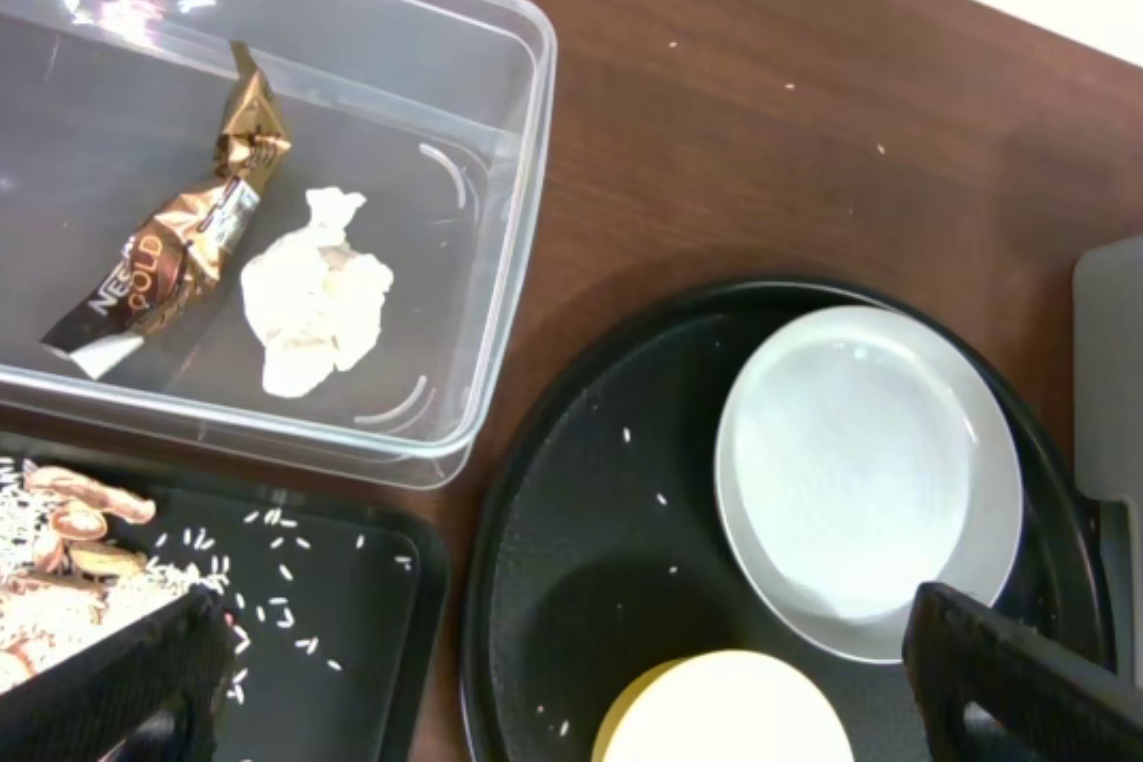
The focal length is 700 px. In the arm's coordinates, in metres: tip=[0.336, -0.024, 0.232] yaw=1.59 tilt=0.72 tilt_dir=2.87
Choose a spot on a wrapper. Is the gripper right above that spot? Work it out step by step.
Wrapper: pixel (180, 246)
Going straight down, the gripper lands at: (443, 565)
Error right in the image ~ -0.121 m
Error up in the image ~ 0.131 m
Image right, in the arm's axes = (cos(yaw), sin(yaw)) = (cos(1.59), sin(1.59)) = (-0.019, 1.000)
Image up, in the arm's axes = (-sin(yaw), cos(yaw)) = (-1.000, -0.019)
Move = error right * image right + error up * image up = -0.121 * (-0.019, 1.000) + 0.131 * (-1.000, -0.019) = (-0.129, -0.123) m
Target = tip + move = (0.336, -0.024) + (-0.129, -0.123) = (0.207, -0.147) m
Distance to move = sqrt((-0.129)**2 + (-0.123)**2) = 0.178 m
Lined up (within 0.02 m)? 0.178 >= 0.02, so no
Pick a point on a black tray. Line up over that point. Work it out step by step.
Black tray: pixel (607, 588)
Going straight down, the gripper lands at: (443, 565)
Error right in the image ~ 0.080 m
Error up in the image ~ -0.012 m
Image right, in the arm's axes = (cos(yaw), sin(yaw)) = (cos(1.59), sin(1.59)) = (-0.019, 1.000)
Image up, in the arm's axes = (-sin(yaw), cos(yaw)) = (-1.000, -0.019)
Move = error right * image right + error up * image up = 0.080 * (-0.019, 1.000) + (-0.012) * (-1.000, -0.019) = (0.010, 0.080) m
Target = tip + move = (0.336, -0.024) + (0.010, 0.080) = (0.346, 0.056) m
Distance to move = sqrt(0.010**2 + 0.080**2) = 0.081 m
Lined up before the move (within 0.02 m)? 0.081 >= 0.02, so no
